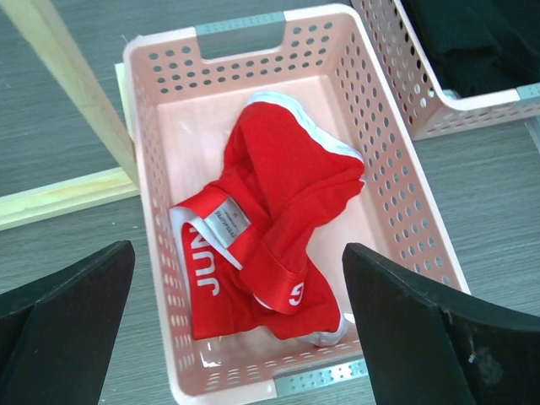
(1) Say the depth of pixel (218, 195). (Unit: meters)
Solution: Looks like 0.311 meters.
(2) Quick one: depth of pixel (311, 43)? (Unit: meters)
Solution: Around 0.356 meters.
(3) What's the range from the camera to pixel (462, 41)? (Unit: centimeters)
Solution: Somewhere near 31.0 centimeters.
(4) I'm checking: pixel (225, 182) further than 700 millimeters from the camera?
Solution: No
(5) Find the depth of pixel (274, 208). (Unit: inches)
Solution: 11.9 inches or so.
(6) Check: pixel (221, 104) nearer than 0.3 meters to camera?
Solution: No
